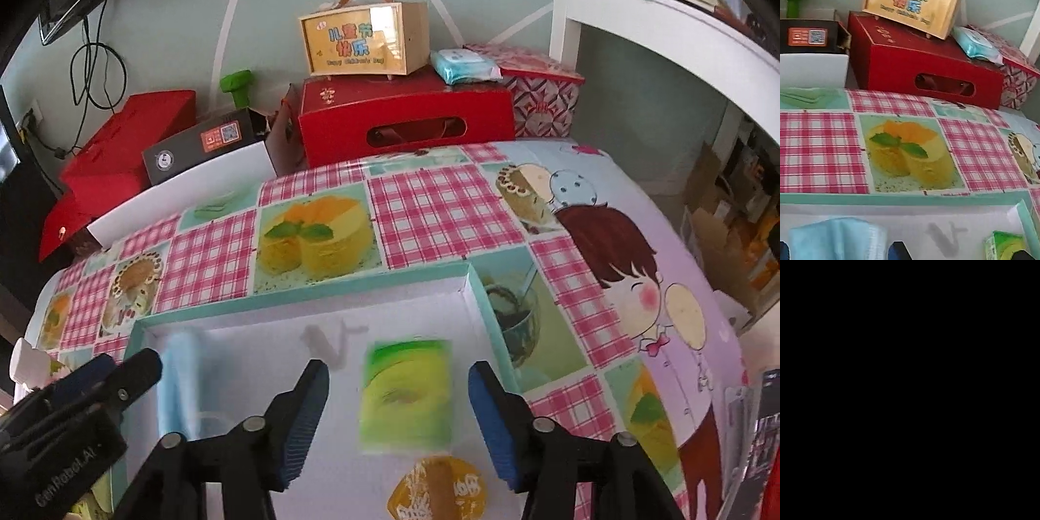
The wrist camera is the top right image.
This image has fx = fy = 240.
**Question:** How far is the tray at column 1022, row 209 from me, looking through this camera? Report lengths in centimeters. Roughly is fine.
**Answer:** 25 centimeters.

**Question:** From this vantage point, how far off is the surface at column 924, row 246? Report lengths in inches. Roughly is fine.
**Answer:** 8 inches.

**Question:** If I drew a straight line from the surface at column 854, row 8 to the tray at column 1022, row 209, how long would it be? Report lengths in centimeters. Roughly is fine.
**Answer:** 58 centimeters.

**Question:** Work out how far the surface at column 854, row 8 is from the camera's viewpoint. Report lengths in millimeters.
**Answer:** 575 millimeters.

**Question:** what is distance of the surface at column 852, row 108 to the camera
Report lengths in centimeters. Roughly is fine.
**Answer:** 31 centimeters.

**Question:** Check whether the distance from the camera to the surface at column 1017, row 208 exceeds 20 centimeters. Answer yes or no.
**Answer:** Yes.

